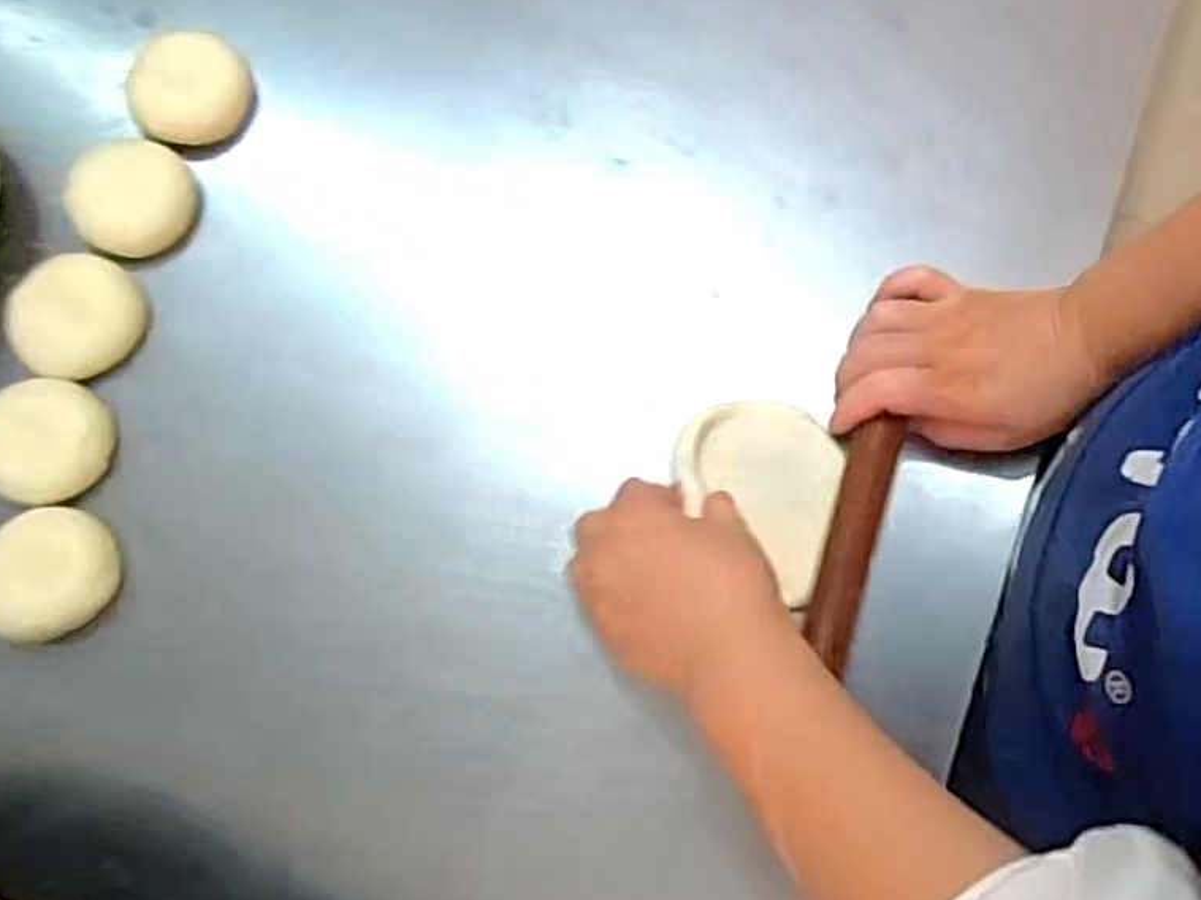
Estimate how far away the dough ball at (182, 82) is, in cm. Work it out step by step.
Edge pixels: (125, 88), (255, 88)
True size ≈ 7.6 cm
Size in the image = 255 − 125 = 130 px
Focal length ≈ 1010 px
Distance from the camera = focal length × true size / size in the image = 1010 × 7.6 / 130 = 59.0 cm
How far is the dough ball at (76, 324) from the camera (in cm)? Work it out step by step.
Edge pixels: (2, 314), (150, 314)
True size ≈ 8.2 cm
Size in the image = 150 − 2 = 148 px
Distance from the camera = focal length × true size / size in the image = 1010 × 8.2 / 148 = 56.0 cm
